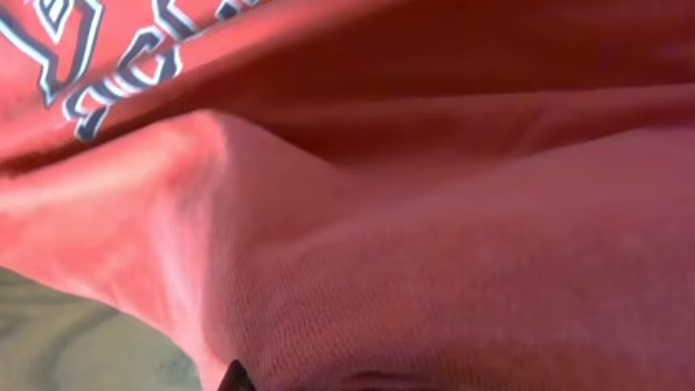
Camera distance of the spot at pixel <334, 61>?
The depth is 23.5 cm.
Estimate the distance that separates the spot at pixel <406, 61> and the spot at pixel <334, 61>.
Roughly 3.1 cm.
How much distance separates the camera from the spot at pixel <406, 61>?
The camera is 23.1 cm from the spot at pixel <406, 61>.
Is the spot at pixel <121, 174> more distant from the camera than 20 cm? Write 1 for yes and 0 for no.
1
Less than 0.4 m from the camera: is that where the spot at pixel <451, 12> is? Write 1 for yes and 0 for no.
1
